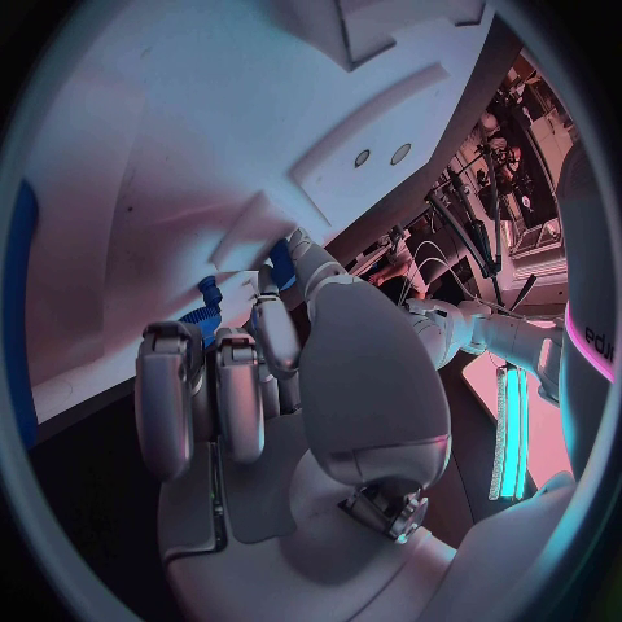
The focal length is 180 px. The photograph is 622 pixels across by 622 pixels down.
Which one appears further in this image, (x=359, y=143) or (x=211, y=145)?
(x=359, y=143)

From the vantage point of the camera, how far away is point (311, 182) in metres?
0.09

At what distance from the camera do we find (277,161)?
73 millimetres

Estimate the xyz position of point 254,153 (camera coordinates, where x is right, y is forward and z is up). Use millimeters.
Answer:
(-22, 61, 54)

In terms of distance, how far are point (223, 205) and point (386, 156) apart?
0.12m

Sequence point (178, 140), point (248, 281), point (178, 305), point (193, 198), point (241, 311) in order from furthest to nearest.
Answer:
point (241, 311) → point (248, 281) → point (178, 305) → point (193, 198) → point (178, 140)

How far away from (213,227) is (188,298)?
0.06m

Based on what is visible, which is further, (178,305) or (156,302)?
(178,305)

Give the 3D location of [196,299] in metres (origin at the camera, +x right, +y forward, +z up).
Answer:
(-0.091, 0.128, 0.007)

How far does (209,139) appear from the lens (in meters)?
0.04

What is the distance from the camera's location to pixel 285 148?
0.07 metres

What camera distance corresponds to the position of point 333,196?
119 millimetres

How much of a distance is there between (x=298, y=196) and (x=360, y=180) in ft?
0.18

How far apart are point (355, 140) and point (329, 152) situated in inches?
0.64

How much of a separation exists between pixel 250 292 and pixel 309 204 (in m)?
0.12

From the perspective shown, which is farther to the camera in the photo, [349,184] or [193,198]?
[349,184]

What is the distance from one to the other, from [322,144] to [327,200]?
4.3cm

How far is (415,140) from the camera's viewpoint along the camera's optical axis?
0.10 m

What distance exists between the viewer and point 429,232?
111.1 cm

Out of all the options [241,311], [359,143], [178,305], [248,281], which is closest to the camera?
[359,143]

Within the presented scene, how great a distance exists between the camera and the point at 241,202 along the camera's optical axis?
81mm

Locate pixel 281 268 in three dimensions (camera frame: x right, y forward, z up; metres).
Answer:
(-0.017, 0.124, 0.024)

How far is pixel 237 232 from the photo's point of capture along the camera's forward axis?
9.2 cm
